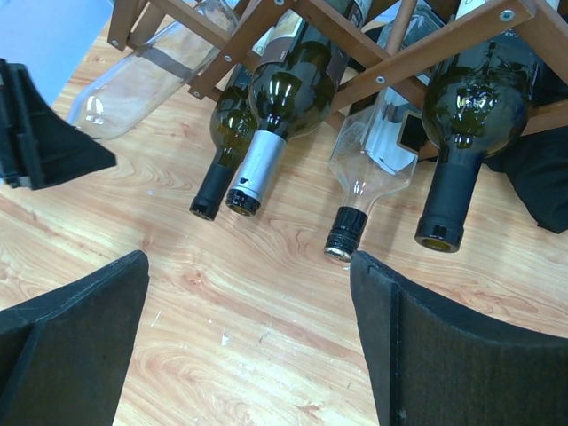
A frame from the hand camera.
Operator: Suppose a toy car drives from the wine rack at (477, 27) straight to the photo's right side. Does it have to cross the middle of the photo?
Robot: no
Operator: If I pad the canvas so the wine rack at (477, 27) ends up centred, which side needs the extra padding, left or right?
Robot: right
